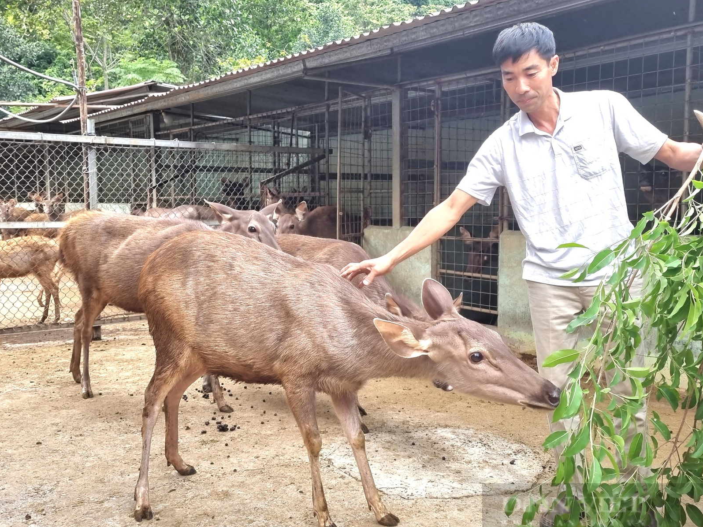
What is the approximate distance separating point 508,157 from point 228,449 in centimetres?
283

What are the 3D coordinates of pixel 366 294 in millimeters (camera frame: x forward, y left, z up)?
(4894, -113, -228)

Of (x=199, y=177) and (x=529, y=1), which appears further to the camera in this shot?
(x=199, y=177)

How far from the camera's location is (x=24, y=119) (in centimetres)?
1283

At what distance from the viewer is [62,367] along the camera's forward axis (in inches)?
280

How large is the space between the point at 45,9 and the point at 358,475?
27421 mm

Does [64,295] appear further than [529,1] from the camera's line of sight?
Yes

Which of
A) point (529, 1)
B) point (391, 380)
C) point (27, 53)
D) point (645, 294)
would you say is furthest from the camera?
point (27, 53)

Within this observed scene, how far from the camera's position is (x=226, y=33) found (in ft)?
75.6

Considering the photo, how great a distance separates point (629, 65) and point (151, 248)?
600cm

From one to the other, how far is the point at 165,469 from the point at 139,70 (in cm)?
2127

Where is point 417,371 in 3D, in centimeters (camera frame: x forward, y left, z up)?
(345, -35, -57)

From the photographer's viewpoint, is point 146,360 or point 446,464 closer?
point 446,464

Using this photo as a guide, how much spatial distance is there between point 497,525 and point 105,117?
41.8 feet

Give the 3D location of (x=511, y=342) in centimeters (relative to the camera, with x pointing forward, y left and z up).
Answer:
(732, -180, -89)

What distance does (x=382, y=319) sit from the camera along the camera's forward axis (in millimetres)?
3274

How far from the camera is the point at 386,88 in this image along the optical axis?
8.89 metres

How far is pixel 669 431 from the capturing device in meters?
2.41

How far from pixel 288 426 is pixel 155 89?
1109 cm

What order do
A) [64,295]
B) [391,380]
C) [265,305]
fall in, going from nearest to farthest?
[265,305] → [391,380] → [64,295]

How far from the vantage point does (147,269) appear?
13.6 ft

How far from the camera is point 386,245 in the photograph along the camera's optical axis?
893 centimetres

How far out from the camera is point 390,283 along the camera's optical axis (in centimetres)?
899
